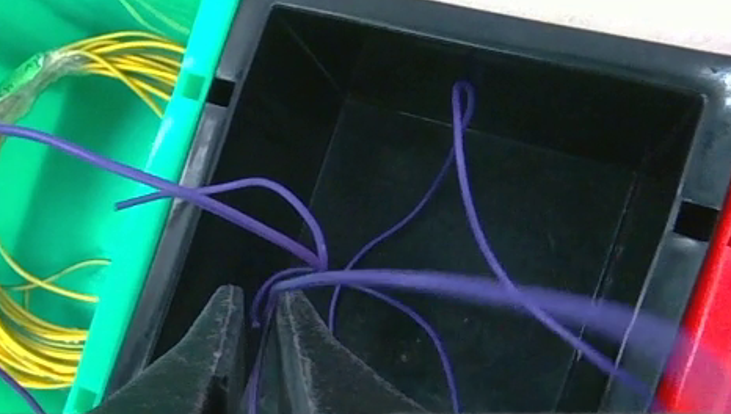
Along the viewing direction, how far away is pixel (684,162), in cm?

Around 15.1 cm.

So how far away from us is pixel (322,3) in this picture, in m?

Around 0.172 m.

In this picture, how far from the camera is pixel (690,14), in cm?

Around 23.1 cm.

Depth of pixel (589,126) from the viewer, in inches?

Around 7.6 in.

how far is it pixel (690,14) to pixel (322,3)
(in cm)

Around 12.7 cm.

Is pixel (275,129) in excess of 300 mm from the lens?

No.

